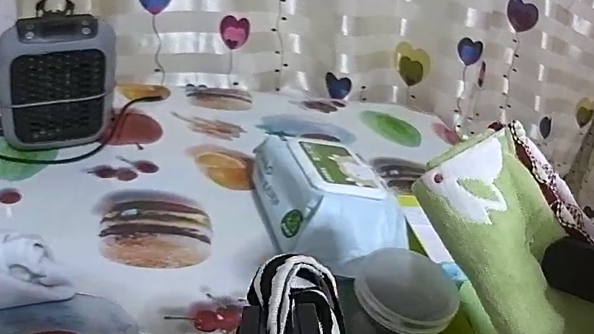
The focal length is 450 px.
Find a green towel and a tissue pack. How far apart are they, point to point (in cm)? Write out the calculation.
Green towel: at (492, 197), depth ~ 14.7 cm
Tissue pack: at (325, 204), depth ~ 32.3 cm
Offset across the image ~ 4.1 cm
Depth offset = 32.3 - 14.7 = 17.6 cm
Total distance = sqrt(offset across the image**2 + depth offset**2) = sqrt(4.1**2 + 17.6**2) = 18.1 cm
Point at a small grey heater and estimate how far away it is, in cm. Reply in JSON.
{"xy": [55, 58], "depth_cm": 36.1}
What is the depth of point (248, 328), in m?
0.106
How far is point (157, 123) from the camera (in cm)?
51.4
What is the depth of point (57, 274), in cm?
25.9
